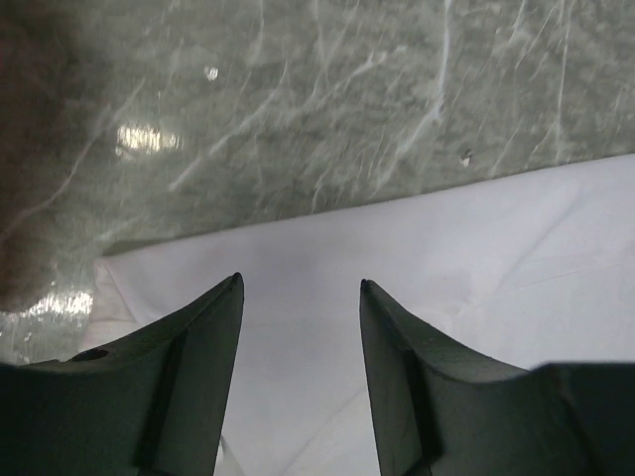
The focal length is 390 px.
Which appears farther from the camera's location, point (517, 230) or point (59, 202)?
point (517, 230)

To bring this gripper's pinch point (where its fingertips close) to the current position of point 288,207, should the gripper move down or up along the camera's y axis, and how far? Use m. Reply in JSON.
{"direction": "up", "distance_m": 0.037}

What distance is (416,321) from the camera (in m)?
0.101

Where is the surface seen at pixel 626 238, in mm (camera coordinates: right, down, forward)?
(278, -2, 344)

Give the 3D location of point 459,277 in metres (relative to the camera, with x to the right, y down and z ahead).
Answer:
(0.106, 0.027, 0.286)

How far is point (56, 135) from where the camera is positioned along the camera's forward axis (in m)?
0.188

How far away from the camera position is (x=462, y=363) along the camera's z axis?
71mm

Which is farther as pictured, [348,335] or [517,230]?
[517,230]

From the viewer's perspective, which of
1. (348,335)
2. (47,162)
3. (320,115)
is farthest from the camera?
(348,335)

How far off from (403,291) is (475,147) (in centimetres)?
11.4

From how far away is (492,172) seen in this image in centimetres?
28.2

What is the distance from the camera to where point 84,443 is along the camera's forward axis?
55 millimetres

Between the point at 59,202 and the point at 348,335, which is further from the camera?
the point at 348,335

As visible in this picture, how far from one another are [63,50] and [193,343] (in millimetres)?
174

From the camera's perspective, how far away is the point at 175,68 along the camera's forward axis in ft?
0.660

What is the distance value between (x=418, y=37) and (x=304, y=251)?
0.154 meters

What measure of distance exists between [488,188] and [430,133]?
0.212 feet

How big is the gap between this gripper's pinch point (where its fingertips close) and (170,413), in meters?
0.077

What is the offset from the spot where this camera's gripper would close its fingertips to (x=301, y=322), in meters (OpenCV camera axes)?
(-0.004, 0.035, 0.100)

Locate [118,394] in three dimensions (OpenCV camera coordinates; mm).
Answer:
(-30, 23, 58)

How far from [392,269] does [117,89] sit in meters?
0.193

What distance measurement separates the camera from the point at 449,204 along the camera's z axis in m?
0.273

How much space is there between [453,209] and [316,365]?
144 mm

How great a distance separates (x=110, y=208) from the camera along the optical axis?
7.95 inches

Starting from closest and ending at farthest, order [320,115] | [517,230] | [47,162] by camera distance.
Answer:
[47,162] < [320,115] < [517,230]

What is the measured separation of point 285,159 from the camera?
0.229 m

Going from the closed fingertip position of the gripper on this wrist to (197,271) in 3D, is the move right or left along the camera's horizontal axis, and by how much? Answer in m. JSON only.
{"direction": "left", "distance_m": 0.062}
